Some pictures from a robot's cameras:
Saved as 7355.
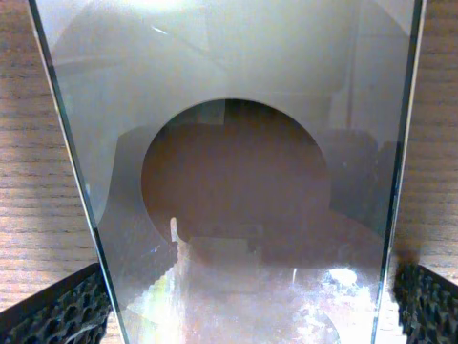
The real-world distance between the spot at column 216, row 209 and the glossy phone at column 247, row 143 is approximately 18 millimeters.
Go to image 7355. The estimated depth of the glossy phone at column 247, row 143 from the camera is 70 millimeters.
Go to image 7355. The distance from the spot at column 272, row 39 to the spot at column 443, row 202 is 65 millimeters.
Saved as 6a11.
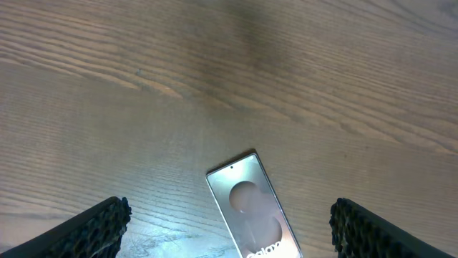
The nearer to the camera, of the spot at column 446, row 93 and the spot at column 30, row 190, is the spot at column 30, row 190.
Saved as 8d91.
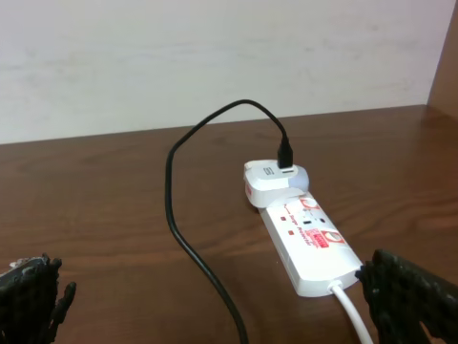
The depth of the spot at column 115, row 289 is 287 millimeters.
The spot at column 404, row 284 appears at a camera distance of 82 millimeters.
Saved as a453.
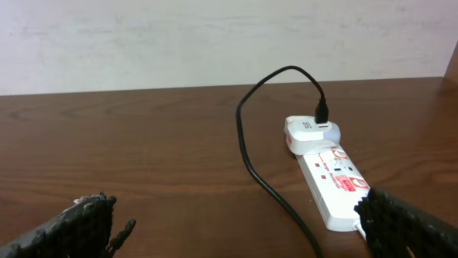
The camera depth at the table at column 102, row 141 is 432 millimeters.
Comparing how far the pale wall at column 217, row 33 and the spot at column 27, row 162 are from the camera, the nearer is the spot at column 27, row 162.
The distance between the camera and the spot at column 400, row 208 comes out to 76 millimeters.
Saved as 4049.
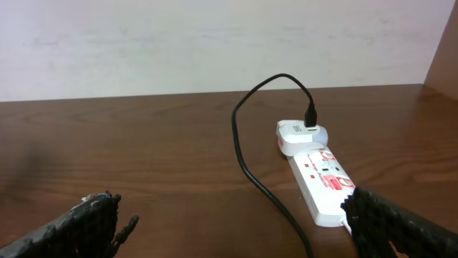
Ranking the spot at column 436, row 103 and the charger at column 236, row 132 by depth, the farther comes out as the spot at column 436, row 103.
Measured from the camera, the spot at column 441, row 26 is 557 millimeters away.
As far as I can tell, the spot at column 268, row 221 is 279 millimeters from the camera.
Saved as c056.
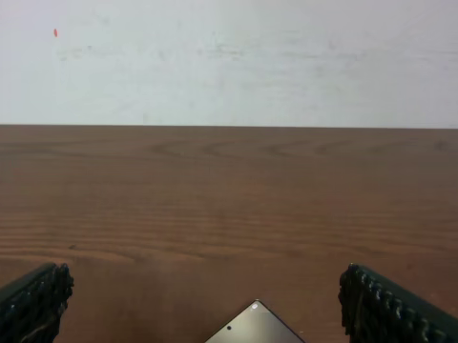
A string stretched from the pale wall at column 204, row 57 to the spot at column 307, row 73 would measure 198 millimeters.
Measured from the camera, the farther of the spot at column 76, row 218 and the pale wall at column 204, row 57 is the pale wall at column 204, row 57.
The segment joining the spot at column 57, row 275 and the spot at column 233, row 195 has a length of 342 millimeters.
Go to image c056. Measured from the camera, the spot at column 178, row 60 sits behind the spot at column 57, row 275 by 459 millimeters.
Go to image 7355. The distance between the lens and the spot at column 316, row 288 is 83 millimeters.
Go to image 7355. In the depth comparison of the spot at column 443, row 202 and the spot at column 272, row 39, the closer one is the spot at column 272, row 39.
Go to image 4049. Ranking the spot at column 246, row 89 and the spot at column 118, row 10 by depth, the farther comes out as the spot at column 246, row 89.
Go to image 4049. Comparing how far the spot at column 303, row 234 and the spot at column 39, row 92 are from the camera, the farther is the spot at column 39, row 92.
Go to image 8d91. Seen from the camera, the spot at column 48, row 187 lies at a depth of 435 millimeters.
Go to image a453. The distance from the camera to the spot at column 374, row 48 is 584 millimeters.
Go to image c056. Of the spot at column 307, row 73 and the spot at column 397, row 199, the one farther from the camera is the spot at column 307, row 73.
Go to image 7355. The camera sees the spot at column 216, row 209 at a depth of 77 millimeters.
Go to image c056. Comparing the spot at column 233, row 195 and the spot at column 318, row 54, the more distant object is the spot at column 318, row 54.
